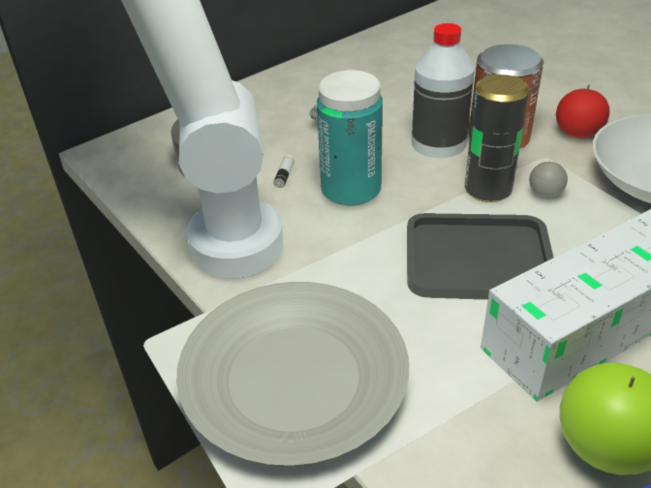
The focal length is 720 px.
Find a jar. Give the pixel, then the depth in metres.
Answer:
[350, 137], 0.749 metres

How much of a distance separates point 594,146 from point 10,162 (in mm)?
2019

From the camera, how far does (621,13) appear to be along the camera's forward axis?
1.161 meters

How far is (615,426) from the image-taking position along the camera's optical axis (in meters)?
0.513

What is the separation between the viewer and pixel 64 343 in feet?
5.595

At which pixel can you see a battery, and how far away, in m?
(284, 170), 0.850 m

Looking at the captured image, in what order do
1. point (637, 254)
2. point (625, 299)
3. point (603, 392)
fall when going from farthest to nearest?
point (637, 254) > point (625, 299) > point (603, 392)

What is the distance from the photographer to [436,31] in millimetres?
803

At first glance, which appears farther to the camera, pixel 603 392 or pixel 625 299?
pixel 625 299

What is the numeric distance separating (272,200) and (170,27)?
0.964ft

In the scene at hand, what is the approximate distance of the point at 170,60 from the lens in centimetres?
58.9

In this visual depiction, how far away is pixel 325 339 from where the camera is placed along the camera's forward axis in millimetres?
661

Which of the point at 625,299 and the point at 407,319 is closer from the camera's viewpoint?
the point at 625,299

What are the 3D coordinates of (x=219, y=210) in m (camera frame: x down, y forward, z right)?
(-0.033, 0.698, -0.104)

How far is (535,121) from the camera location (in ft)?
3.061

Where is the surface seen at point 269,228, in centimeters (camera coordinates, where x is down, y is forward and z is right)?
(-1.6, 73.7, -5.8)

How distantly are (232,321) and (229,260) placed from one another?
0.238ft

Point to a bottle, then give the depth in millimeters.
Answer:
(443, 95), 824 millimeters

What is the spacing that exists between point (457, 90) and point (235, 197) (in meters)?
0.300

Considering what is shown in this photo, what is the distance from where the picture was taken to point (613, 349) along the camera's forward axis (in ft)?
2.063

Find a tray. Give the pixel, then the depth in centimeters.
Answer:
(472, 253), 74.4 centimeters
